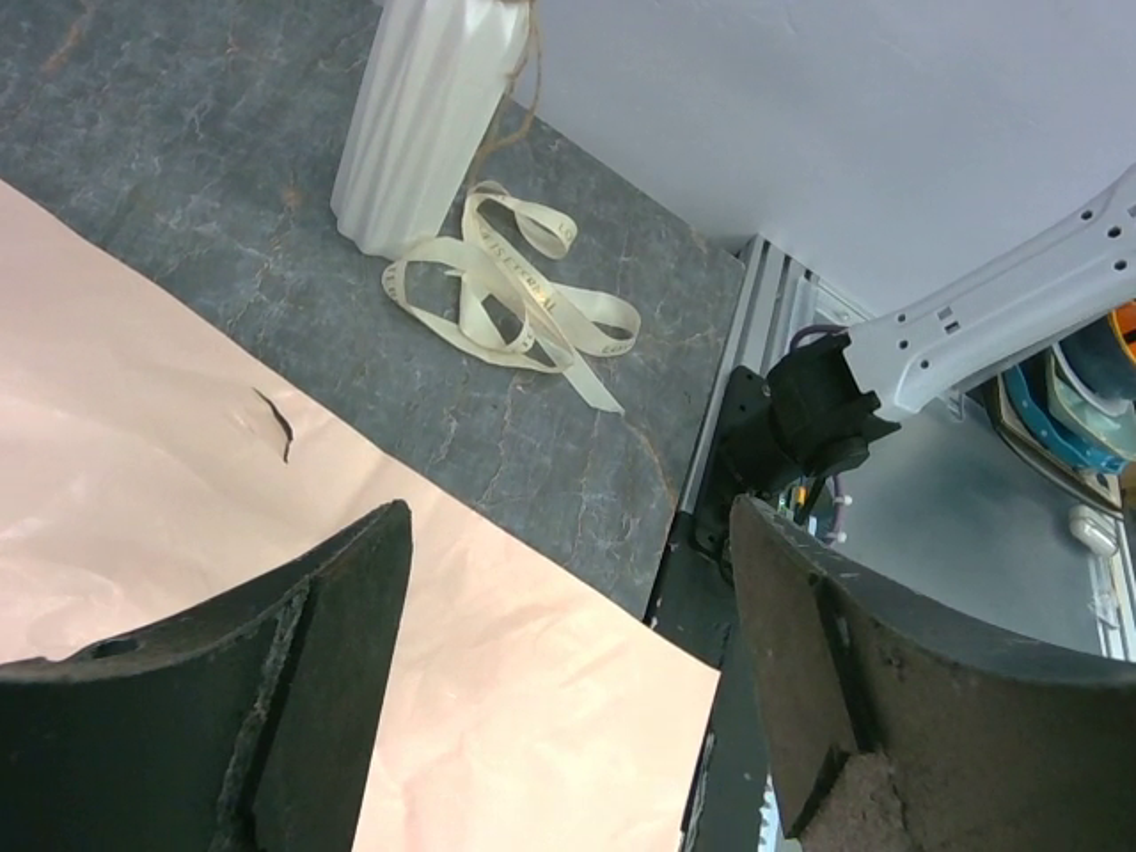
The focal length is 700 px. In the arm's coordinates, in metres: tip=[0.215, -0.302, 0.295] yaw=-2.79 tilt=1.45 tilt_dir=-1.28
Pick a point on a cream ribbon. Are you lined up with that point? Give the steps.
Cream ribbon: pixel (558, 315)
Where the gripper would land if lowered straight down: (348, 721)
Error right in the image ≈ 0.115 m
Error up in the image ≈ 0.318 m
Image right, in the arm's axes = (cos(yaw), sin(yaw)) = (cos(-2.79), sin(-2.79)) = (-0.939, -0.344)
Image up, in the arm's axes = (-sin(yaw), cos(yaw)) = (0.344, -0.939)
Move = error right × image right + error up × image up = 0.115 × (-0.939, -0.344) + 0.318 × (0.344, -0.939) = (0.001, -0.338) m
Target = tip + move = (0.215, -0.302) + (0.001, -0.338) = (0.216, -0.640) m
Length of the move = √(0.001² + (-0.338)²) = 0.338 m
Lined up (within 0.02 m)? 0.338 ≥ 0.02, so no
